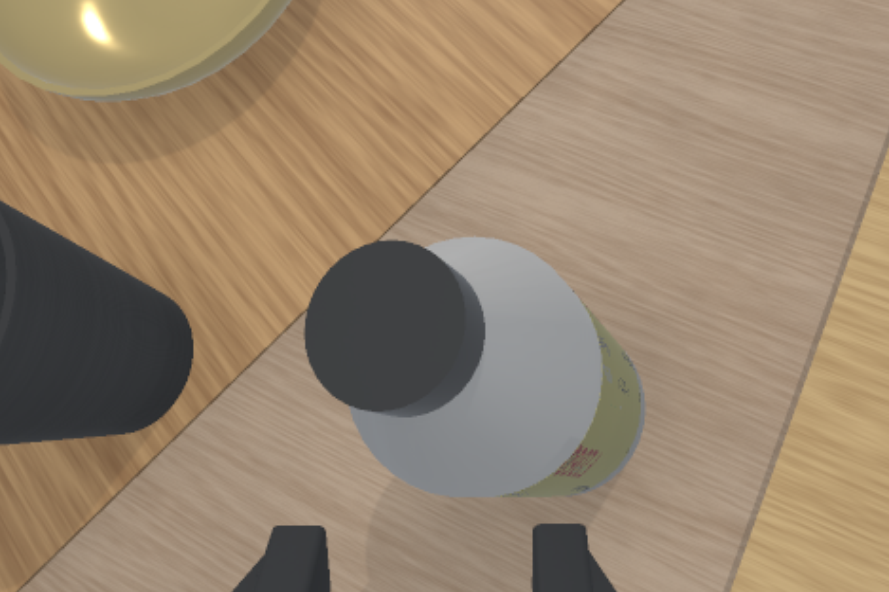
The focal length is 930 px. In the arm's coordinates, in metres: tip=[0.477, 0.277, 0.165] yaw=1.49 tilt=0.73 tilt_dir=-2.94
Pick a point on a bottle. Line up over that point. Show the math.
Bottle: pixel (510, 361)
Going straight down, the gripper lands at: (615, 520)
Offset right in the picture ≈ -0.001 m
Offset up in the picture ≈ 0.033 m
Picture right, in the arm's axes = (cos(yaw), sin(yaw)) = (cos(1.49), sin(1.49)) = (0.081, 0.997)
Picture up, in the arm's axes = (-sin(yaw), cos(yaw)) = (-0.997, 0.081)
Move = offset right × picture right + offset up × picture up = -0.001 × (0.081, 0.997) + 0.033 × (-0.997, 0.081) = (-0.033, 0.002) m
Target = tip + move = (0.477, 0.277) + (-0.033, 0.002) = (0.444, 0.279) m
Length of the move = √((-0.033)² + 0.002²) = 0.033 m
Lined up already (within 0.02 m)? 0.033 ≥ 0.02, so no
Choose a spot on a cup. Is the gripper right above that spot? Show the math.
Cup: pixel (48, 340)
Going straight down, the gripper lands at: (615, 520)
Offset right in the picture ≈ -0.149 m
Offset up in the picture ≈ 0.050 m
Picture right, in the arm's axes = (cos(yaw), sin(yaw)) = (cos(1.49), sin(1.49)) = (0.081, 0.997)
Picture up, in the arm's axes = (-sin(yaw), cos(yaw)) = (-0.997, 0.081)
Move = offset right × picture right + offset up × picture up = -0.149 × (0.081, 0.997) + 0.050 × (-0.997, 0.081) = (-0.062, -0.145) m
Target = tip + move = (0.477, 0.277) + (-0.062, -0.145) = (0.415, 0.132) m
Length of the move = √((-0.062)² + (-0.145)²) = 0.158 m
Lined up (within 0.02 m)? 0.158 ≥ 0.02, so no
